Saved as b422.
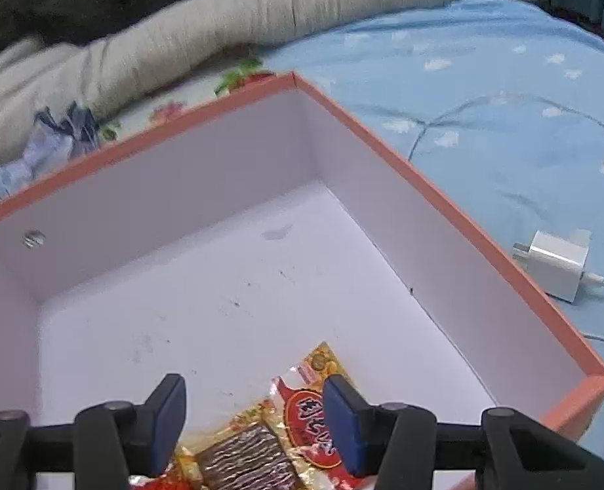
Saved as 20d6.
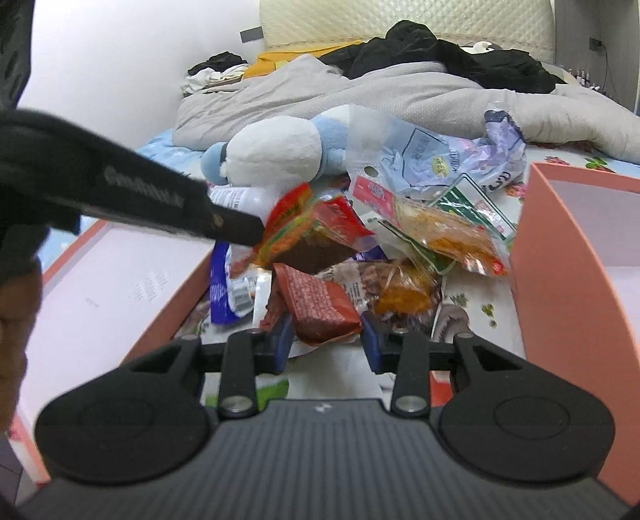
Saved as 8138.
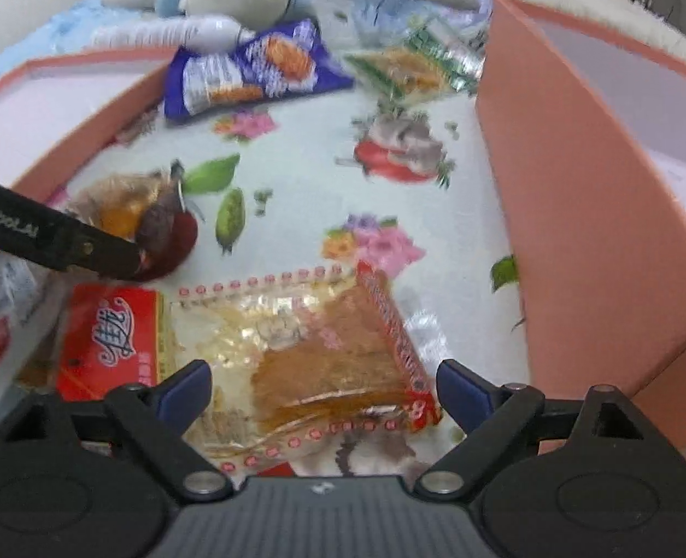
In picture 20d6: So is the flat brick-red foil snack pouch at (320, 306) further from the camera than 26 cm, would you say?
No.
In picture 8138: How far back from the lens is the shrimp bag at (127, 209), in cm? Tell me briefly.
18.9 cm or so.
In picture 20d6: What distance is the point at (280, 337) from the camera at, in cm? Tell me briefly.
Close to 10.3 cm.
